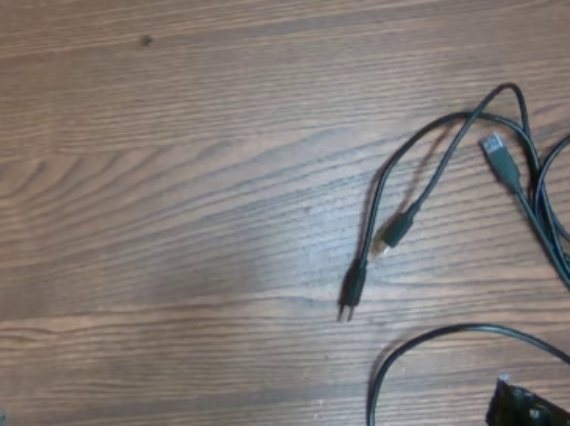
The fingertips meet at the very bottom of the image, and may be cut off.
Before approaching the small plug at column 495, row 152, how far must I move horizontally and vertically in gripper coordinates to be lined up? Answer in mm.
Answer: It's 188 mm to the right and 45 mm down in the gripper's frame.
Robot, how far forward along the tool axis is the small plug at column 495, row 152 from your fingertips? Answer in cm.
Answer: 30.3 cm ahead.
